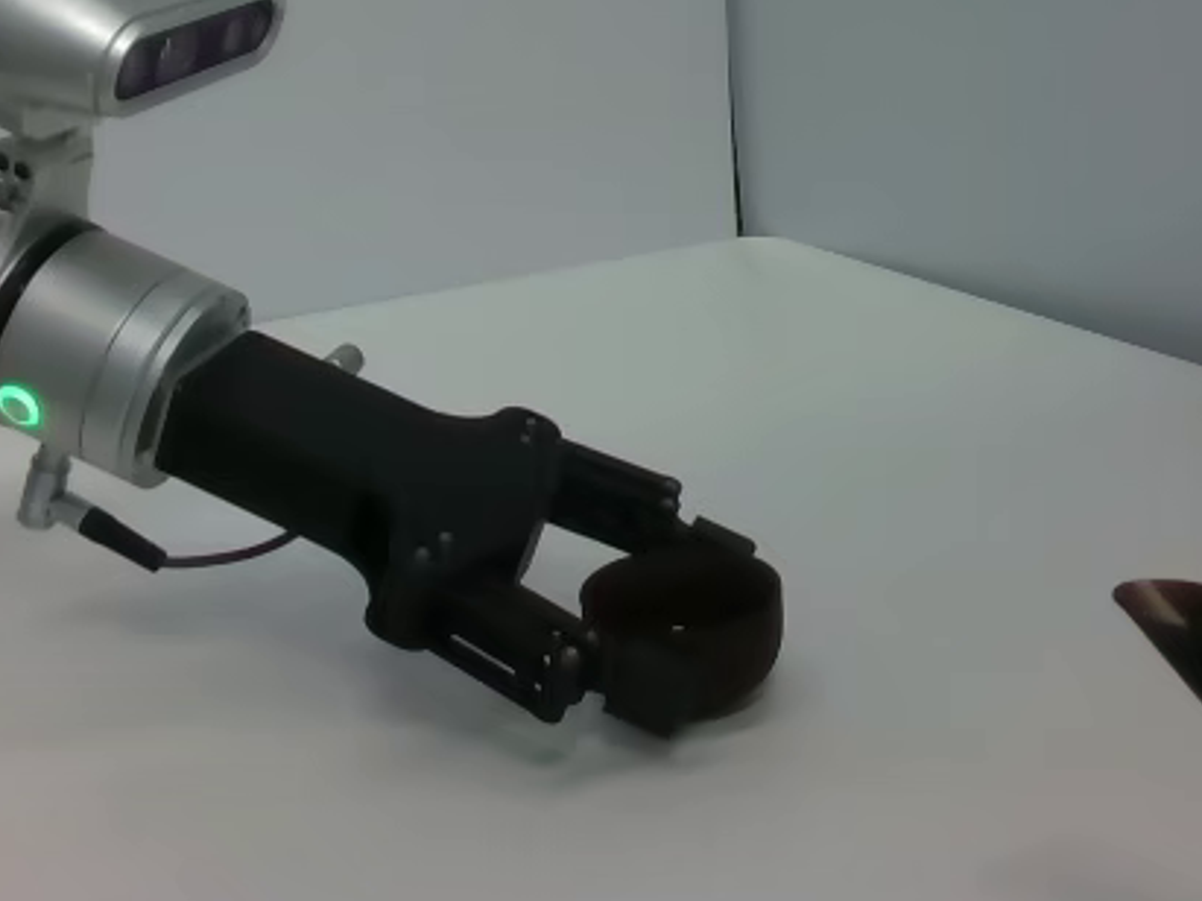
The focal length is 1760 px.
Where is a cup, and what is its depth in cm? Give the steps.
Position in the image: (691, 627)
Opposite edges: (658, 549), (719, 716)
Size in pixels = √((719 − 658)² + (716 − 549)²) = 178 px
Real size ≈ 4.6 cm
Depth = focal length × real size / size in pixels = 1760 × 4.6 / 178 = 45.5 cm
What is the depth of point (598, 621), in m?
0.437
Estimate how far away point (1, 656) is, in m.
0.501
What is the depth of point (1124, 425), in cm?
62.6
